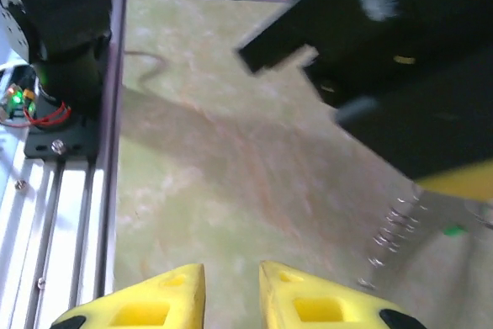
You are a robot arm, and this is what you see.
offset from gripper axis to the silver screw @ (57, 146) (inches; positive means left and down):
+6.7, +2.5
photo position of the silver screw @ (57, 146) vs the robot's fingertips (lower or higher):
higher
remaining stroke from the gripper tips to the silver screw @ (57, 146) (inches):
9.0
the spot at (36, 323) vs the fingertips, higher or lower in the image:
lower
